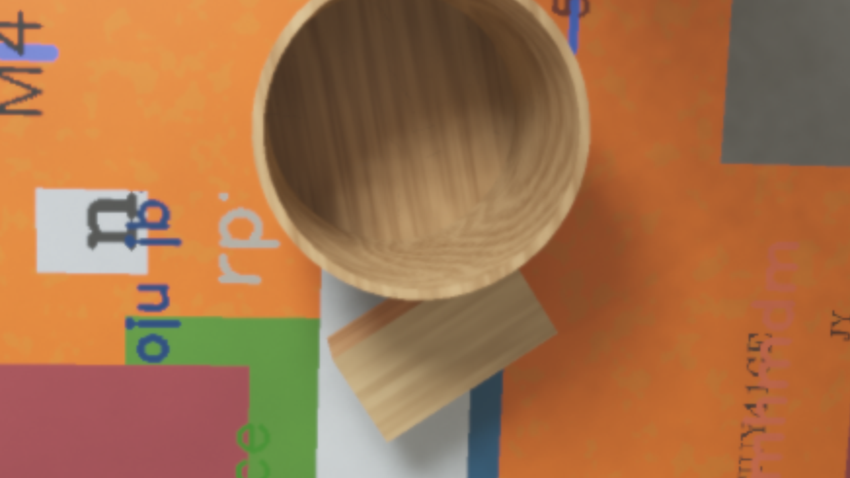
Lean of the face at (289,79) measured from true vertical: 90°
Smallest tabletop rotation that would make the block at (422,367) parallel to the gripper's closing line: 32°
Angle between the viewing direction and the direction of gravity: 11°
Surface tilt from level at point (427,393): 0°
